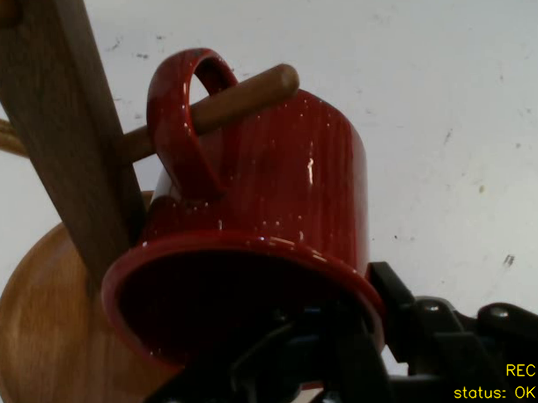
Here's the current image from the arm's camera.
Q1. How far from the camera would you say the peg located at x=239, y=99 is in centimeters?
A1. approx. 14.1 centimetres

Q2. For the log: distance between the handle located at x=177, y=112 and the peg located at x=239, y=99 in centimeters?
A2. approx. 1.9 centimetres

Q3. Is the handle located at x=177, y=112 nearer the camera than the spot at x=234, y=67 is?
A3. yes

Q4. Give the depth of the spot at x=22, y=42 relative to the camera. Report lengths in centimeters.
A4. approx. 11.6 centimetres

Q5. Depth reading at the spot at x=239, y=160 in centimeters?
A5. approx. 15.6 centimetres

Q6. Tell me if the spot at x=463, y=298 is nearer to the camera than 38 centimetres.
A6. yes

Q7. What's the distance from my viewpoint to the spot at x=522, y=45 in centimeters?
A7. approx. 39.8 centimetres

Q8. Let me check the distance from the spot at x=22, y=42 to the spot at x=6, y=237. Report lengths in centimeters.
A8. approx. 23.3 centimetres

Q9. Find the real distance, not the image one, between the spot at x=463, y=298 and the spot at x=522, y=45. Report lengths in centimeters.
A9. approx. 21.9 centimetres

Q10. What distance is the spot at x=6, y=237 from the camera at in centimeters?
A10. approx. 31.8 centimetres

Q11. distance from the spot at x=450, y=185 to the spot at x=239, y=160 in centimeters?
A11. approx. 21.1 centimetres

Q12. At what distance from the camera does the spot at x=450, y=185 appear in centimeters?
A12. approx. 32.9 centimetres

